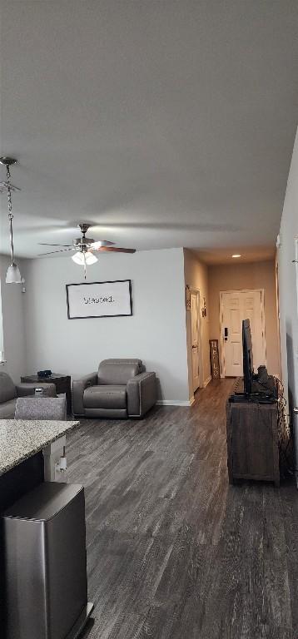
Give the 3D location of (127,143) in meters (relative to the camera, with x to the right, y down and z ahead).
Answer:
(-0.13, -1.12, 2.71)

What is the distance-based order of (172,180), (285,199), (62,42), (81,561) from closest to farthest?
(62,42) → (81,561) → (172,180) → (285,199)

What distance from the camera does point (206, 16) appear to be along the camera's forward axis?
159 cm

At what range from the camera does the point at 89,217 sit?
4.55m

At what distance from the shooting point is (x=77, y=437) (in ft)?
17.8

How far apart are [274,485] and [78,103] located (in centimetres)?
321

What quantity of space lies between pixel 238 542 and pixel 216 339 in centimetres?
735

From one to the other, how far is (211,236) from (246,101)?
3747mm

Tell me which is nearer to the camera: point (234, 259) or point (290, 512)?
point (290, 512)

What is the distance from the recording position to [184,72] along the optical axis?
6.43 feet

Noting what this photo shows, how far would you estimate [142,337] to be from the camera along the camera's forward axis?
23.5ft

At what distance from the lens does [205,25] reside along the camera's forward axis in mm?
1642

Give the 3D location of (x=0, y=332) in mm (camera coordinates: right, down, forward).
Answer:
(-2426, 211, 6961)

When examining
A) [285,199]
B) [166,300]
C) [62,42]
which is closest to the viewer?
[62,42]

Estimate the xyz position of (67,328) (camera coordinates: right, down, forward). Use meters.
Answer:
(-1.44, 0.16, 7.58)

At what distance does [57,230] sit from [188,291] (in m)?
2.85

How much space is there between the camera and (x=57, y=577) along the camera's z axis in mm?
1833

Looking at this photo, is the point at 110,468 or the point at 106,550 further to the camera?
the point at 110,468

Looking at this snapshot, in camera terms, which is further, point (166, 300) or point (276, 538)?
point (166, 300)

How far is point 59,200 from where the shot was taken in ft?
12.7

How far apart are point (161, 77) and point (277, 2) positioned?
2.01ft

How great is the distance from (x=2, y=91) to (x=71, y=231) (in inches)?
126

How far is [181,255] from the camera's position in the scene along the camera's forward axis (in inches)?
272
